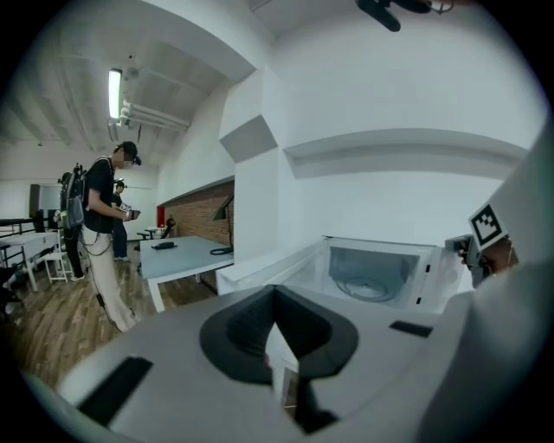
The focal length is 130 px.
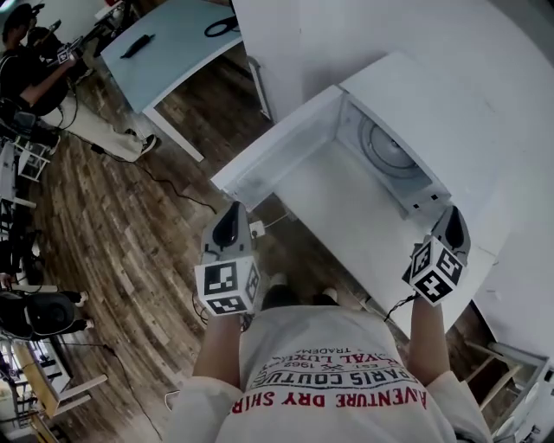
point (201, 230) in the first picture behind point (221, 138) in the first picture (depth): 90 centimetres
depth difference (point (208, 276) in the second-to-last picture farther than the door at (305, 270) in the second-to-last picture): 133 centimetres
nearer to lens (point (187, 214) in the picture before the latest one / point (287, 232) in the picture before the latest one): point (287, 232) in the picture before the latest one
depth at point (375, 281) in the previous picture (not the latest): 40 centimetres
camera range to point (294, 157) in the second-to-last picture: 81 centimetres
